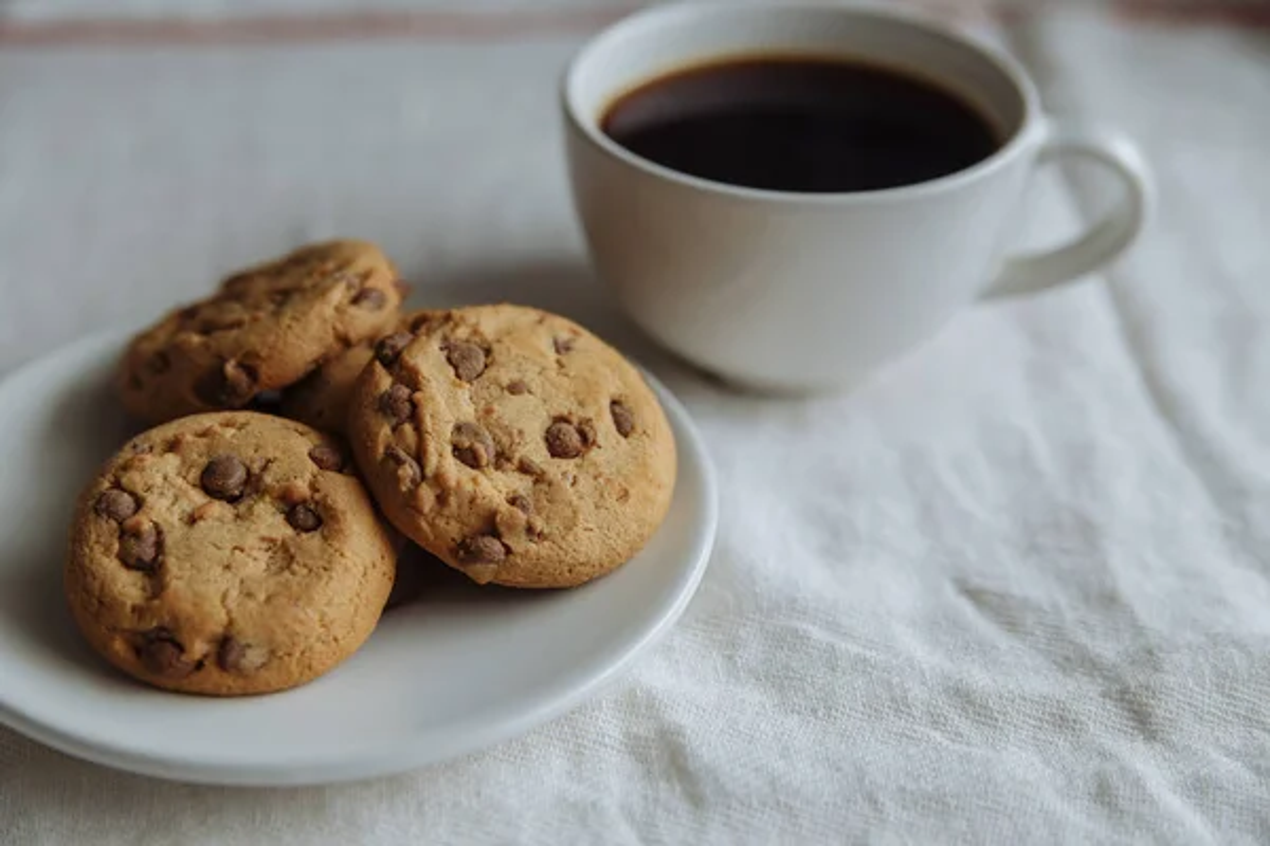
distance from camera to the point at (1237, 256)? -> That's 0.518 metres.
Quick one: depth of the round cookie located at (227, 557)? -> 0.354 metres.
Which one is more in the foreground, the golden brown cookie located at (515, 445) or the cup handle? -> The golden brown cookie is nearer the lens.
